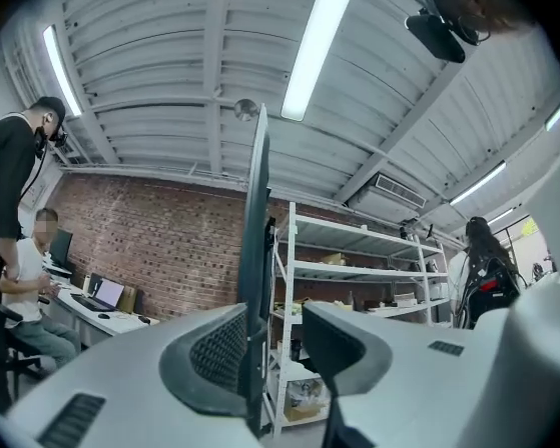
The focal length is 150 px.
Guess how far the spot at (x=341, y=299) is from the lens. (Unit: centimeters) Number only.
176
Is the spot at (x=314, y=141) more in the foreground than the spot at (x=217, y=118)? (yes/no)
No.
Can you tell how far the spot at (x=222, y=274) is from the camera, in centimeters? Number only.
156
Please tell me whether the spot at (x=193, y=185) or the spot at (x=183, y=239) is farther from the camera.
spot at (x=193, y=185)
What depth would a depth sensor at the camera report for the spot at (x=360, y=152), in centimeters? Number only.
179
Now find how far the spot at (x=193, y=185) is from the spot at (x=360, y=152). (Unit: centimeters) Number only.
232
